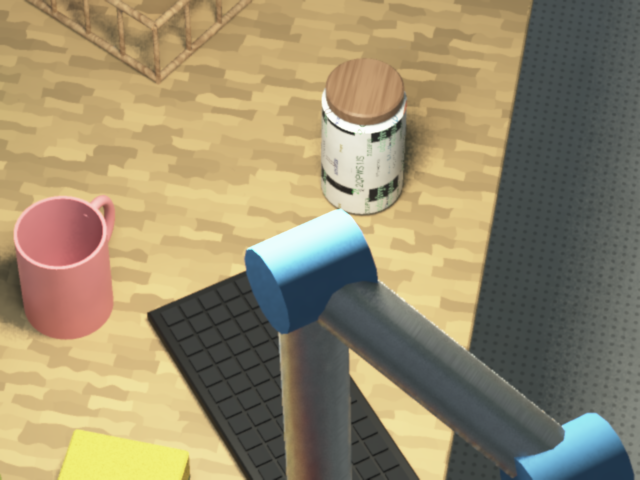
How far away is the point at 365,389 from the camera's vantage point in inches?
86.30

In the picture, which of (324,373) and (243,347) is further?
(243,347)

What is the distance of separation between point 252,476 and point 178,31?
54.2cm

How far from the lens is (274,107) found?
7.858 feet

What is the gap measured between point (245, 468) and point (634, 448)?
889 mm

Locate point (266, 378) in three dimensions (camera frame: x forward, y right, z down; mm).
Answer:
(2178, -48, 124)

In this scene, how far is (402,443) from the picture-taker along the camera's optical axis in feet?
7.078

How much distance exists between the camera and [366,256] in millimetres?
1627

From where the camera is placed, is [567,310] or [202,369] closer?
[202,369]

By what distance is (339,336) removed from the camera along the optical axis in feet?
5.379

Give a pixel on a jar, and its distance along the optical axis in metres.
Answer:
[363, 135], 2.216 metres

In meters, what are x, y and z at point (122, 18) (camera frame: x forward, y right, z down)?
(2.381, -0.193, -0.216)

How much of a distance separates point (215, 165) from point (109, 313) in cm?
20.2

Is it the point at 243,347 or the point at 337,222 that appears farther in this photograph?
the point at 243,347

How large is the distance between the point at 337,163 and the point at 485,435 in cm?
66.7

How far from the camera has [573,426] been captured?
1.651m

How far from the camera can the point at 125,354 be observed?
7.261ft

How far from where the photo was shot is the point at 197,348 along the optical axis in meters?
2.197
